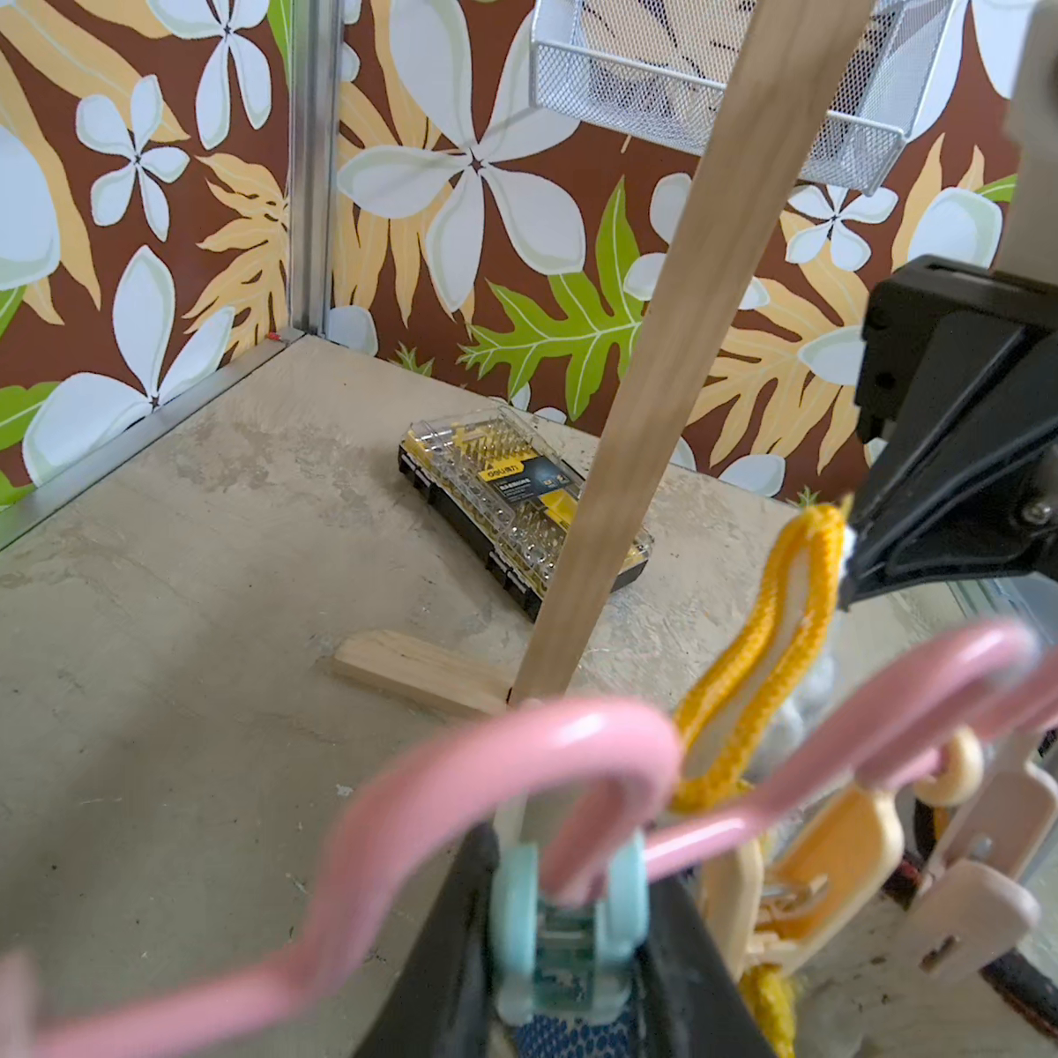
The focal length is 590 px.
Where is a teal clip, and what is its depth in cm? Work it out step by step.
Pixel: (564, 953)
Endpoints: (488, 933), (648, 926)
Apparent span = sqrt((648 - 488)^2 + (933 - 926)^2) = 160 px
Physical span ≈ 1.9 cm
Depth = focal length * physical span / apparent span = 590 * 1.9 / 160 = 7.0 cm
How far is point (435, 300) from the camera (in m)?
0.65
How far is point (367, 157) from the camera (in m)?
0.59
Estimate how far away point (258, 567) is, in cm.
37.1
